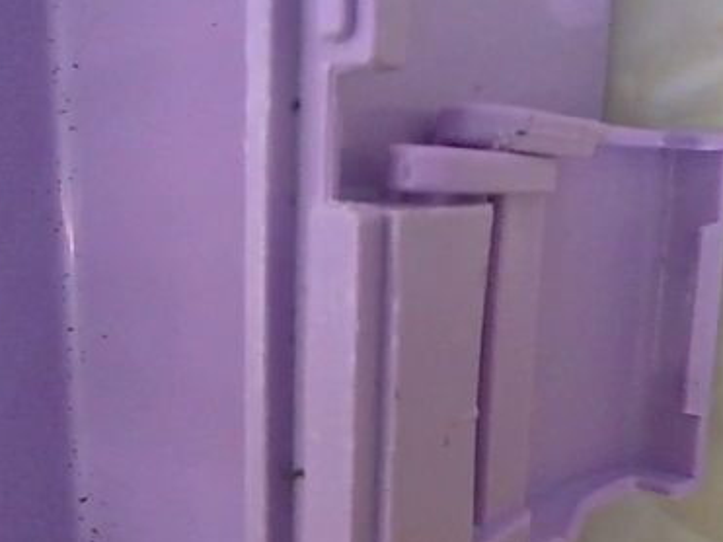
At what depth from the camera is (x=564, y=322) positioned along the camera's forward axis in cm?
8.1

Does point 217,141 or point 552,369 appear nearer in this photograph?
point 552,369

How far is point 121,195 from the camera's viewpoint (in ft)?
0.552

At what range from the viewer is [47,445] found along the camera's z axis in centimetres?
18.5

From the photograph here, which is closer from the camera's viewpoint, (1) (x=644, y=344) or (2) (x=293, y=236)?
(2) (x=293, y=236)

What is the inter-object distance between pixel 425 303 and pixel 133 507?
5.73 inches

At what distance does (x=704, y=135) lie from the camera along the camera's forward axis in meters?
0.098

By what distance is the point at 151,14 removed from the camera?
0.156 meters

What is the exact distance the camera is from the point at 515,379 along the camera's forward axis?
0.221ft

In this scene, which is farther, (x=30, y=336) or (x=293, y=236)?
(x=30, y=336)

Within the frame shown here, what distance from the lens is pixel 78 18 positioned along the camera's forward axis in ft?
0.562

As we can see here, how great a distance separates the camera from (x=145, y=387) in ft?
0.558

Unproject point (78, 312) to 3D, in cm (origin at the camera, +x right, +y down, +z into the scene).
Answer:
(-6.6, 1.0, 18.3)

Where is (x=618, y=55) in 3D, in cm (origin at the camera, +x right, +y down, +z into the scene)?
(3.6, -3.0, 10.8)

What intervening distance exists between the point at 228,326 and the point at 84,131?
2.33 inches

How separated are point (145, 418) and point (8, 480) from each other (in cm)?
3.8

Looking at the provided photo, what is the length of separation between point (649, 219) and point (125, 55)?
0.115 m

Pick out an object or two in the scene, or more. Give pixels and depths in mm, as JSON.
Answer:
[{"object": "latch", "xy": [579, 326], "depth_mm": 84}]
